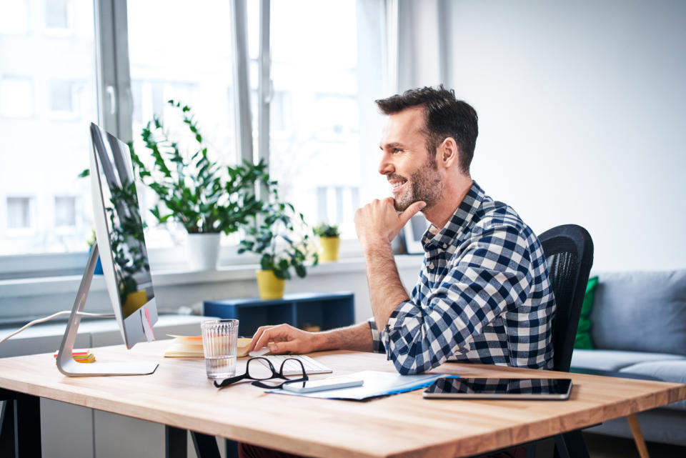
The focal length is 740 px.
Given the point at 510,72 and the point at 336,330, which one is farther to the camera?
the point at 510,72

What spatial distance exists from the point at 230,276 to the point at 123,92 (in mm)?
1061

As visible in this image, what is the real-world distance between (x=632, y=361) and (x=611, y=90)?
1573mm

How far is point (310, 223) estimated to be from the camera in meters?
4.56

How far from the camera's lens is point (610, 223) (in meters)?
4.09

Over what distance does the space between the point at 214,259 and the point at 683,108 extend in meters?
2.53

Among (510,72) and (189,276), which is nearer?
(189,276)

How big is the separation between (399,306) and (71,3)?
9.11 feet

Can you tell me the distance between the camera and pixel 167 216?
352cm

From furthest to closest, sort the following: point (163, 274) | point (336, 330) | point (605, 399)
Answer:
1. point (163, 274)
2. point (336, 330)
3. point (605, 399)

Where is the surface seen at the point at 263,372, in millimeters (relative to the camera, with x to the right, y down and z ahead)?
(-164, 296, 1525)

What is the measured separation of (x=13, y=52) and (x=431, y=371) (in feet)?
9.05

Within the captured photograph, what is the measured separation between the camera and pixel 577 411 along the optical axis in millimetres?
1079

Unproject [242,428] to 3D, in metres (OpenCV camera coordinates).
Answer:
(-0.14, 0.27, 1.02)

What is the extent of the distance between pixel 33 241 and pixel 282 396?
8.26 ft

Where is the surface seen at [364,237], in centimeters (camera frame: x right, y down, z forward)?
(5, 2, 179)

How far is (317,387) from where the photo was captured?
4.18ft

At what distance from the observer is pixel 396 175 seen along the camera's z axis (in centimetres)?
194

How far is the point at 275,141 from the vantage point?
4418mm

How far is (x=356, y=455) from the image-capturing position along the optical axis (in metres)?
0.87

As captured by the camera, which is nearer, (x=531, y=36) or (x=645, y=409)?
(x=645, y=409)

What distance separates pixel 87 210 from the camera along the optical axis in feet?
11.7

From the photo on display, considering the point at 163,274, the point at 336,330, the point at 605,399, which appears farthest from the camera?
the point at 163,274
